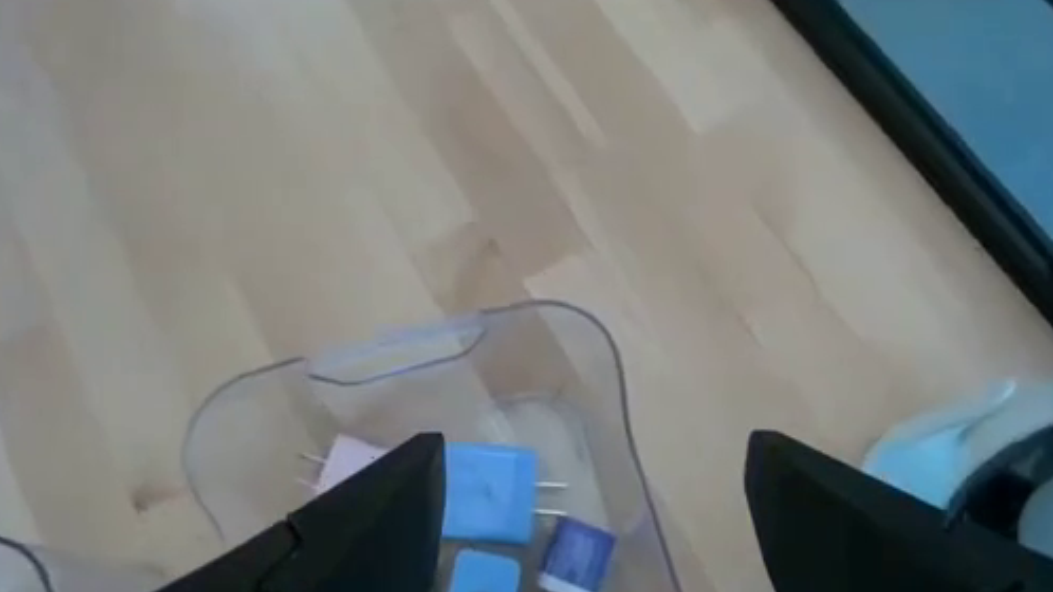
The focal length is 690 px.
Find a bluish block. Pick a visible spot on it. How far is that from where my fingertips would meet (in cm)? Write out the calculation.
Where the fingertips would meet: pixel (606, 462), depth: about 10.9 cm
Bluish block: pixel (489, 468), depth: about 32.6 cm
Ahead = object depth - fingertip depth = 32.6 - 10.9 = 21.7 cm
Right of the fingertips: about -3.4 cm
Down from the fingertips: about 4.0 cm
Distance = sqrt(ahead^2 + right^2 + down^2) = sqrt(21.7^2 + (-3.4)^2 + 4.0^2) = 22.3 cm
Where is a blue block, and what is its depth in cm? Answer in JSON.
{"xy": [485, 582], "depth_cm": 28.6}
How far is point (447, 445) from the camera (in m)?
0.33
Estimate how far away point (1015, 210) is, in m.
0.38
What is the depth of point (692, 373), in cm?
37.2
